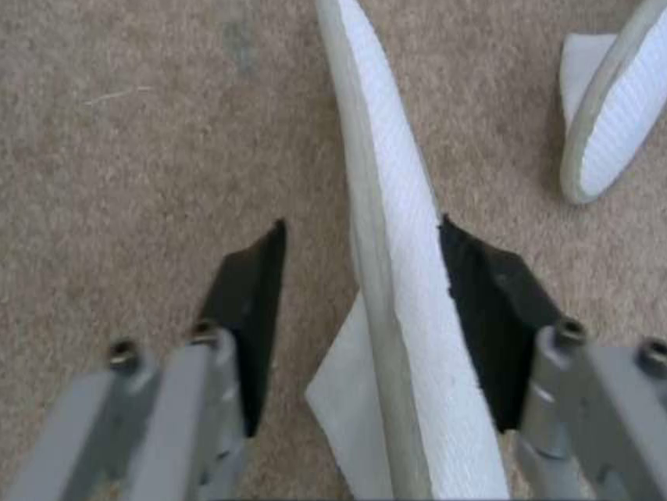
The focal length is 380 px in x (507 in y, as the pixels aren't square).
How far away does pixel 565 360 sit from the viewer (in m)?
0.077

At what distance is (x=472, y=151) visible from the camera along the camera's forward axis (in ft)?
0.763

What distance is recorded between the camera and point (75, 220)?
15.7cm

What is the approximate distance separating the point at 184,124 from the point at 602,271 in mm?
261

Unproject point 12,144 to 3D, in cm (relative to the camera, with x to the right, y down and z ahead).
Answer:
(-13.1, -3.3, 15.6)

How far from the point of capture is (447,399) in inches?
5.49

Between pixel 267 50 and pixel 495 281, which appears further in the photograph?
pixel 267 50

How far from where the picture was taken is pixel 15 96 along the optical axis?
0.526 feet

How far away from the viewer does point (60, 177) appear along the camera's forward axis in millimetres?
159

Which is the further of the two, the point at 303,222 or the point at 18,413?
the point at 303,222

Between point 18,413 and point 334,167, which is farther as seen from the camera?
point 334,167

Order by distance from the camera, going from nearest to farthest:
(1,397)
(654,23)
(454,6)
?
1. (1,397)
2. (654,23)
3. (454,6)

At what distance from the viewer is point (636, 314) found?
0.248m

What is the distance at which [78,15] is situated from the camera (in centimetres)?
17.5

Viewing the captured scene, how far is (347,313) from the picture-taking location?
0.608ft

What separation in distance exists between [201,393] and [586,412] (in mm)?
71

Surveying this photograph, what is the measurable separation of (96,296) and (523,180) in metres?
0.238

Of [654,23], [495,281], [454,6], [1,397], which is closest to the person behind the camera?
[495,281]

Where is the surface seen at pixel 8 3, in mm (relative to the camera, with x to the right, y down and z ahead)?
(-141, -81, 167)

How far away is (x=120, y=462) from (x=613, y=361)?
0.094 metres

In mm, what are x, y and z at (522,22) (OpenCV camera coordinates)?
(137, -124, 273)

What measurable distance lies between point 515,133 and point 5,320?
0.275 metres
